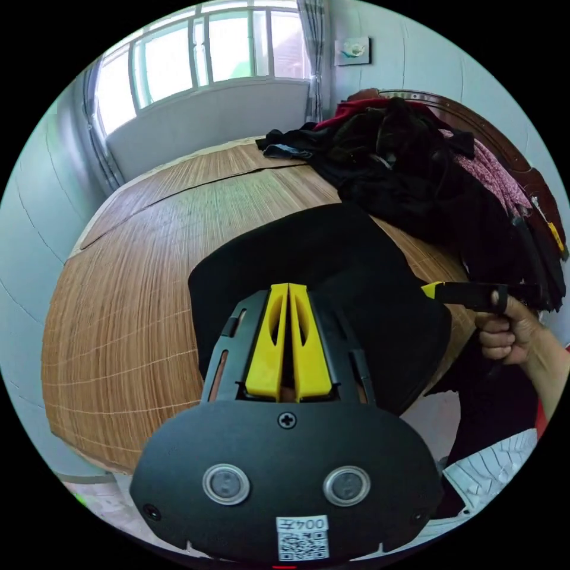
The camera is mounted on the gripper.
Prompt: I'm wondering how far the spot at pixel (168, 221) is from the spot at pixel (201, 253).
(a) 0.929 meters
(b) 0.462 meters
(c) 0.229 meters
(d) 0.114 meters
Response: (c)

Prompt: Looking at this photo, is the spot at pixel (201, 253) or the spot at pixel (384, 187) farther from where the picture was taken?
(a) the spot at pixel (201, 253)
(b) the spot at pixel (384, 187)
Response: (b)

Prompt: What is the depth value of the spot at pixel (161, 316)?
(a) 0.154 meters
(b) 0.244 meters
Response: (b)

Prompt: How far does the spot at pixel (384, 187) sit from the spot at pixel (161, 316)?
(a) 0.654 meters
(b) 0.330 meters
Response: (a)

